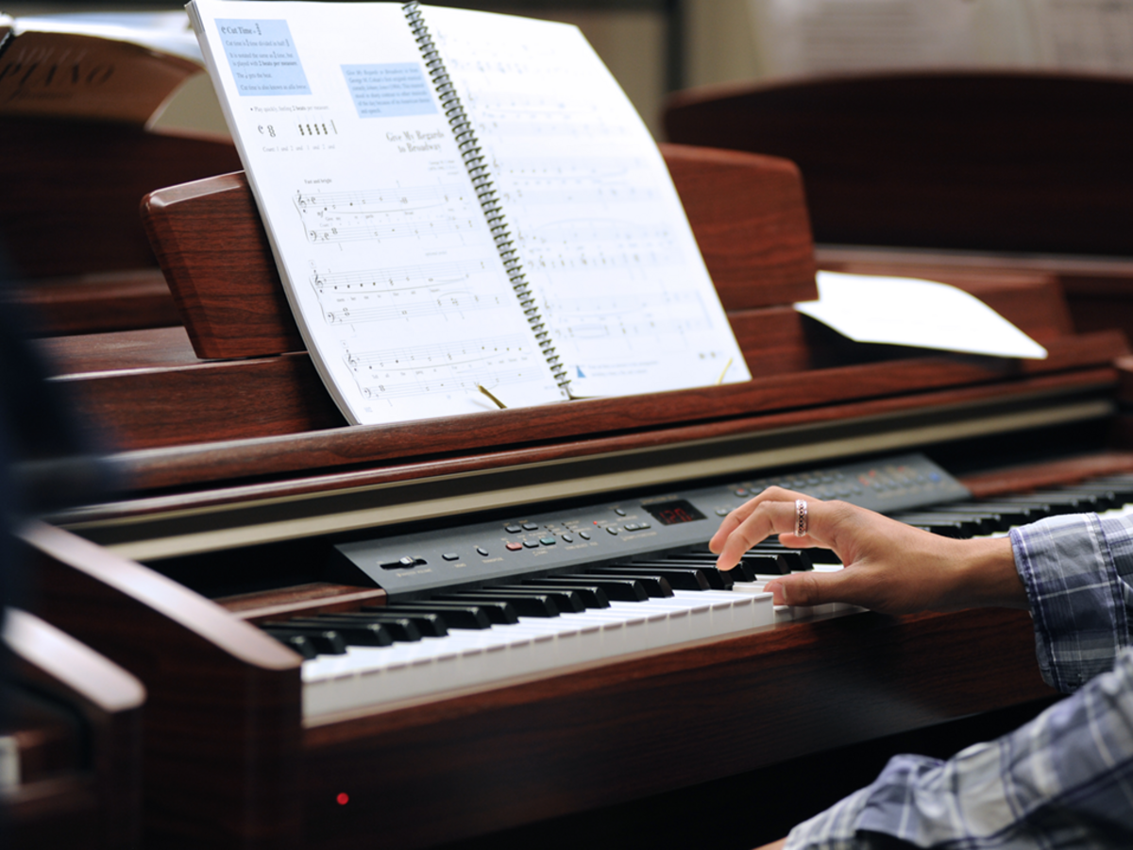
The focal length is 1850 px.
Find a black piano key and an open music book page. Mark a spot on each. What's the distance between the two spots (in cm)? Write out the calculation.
Black piano key: pixel (390, 624), depth ~ 111.8 cm
Open music book page: pixel (589, 208), depth ~ 145.7 cm
Offset in the image plane ~ 31.7 cm
Depth offset = 145.7 - 111.8 = 33.9 cm
Total distance = sqrt(offset in the image plane**2 + depth offset**2) = sqrt(31.7**2 + 33.9**2) = 46.4 cm
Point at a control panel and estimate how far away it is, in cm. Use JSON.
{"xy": [624, 527], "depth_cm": 131.2}
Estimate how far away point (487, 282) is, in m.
1.37
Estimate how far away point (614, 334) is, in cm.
141.6
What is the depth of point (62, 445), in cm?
96.5
